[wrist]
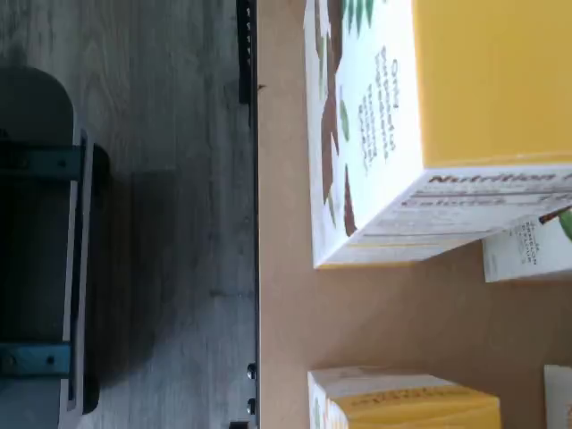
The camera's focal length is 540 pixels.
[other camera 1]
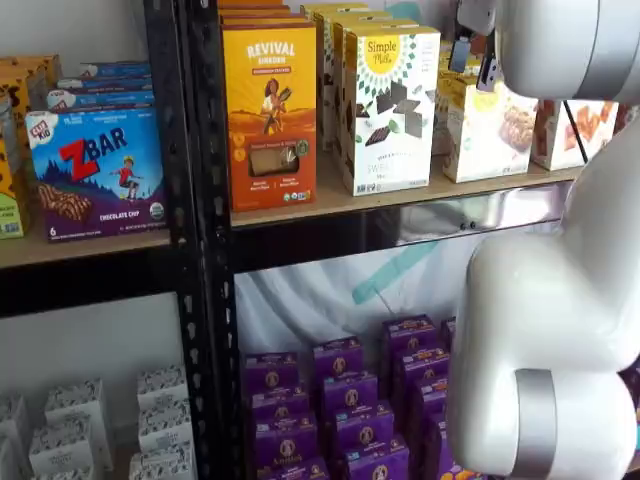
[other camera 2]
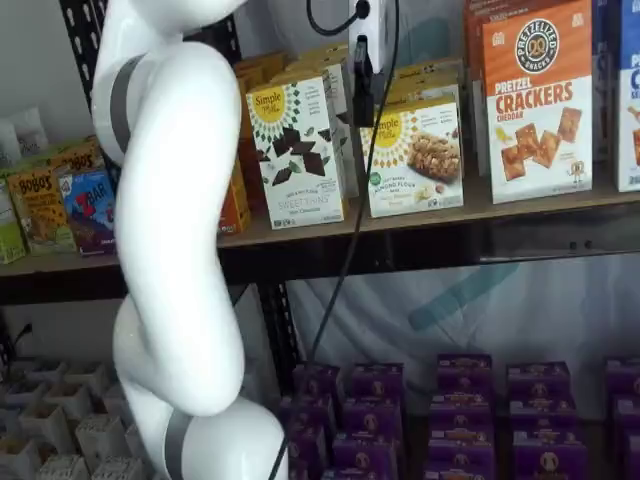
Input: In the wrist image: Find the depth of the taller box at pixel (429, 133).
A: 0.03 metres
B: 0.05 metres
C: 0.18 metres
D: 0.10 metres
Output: D: 0.10 metres
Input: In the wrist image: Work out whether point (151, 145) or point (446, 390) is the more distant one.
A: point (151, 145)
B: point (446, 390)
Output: A: point (151, 145)
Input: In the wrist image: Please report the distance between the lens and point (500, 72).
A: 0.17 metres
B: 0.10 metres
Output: B: 0.10 metres
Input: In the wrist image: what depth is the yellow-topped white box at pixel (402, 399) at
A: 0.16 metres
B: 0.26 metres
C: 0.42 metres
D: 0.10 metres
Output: A: 0.16 metres
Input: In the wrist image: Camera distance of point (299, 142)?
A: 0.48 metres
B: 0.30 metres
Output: B: 0.30 metres
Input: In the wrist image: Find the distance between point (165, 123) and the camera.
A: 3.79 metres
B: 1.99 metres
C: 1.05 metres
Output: C: 1.05 metres
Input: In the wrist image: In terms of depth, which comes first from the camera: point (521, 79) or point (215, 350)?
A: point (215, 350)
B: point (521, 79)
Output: B: point (521, 79)
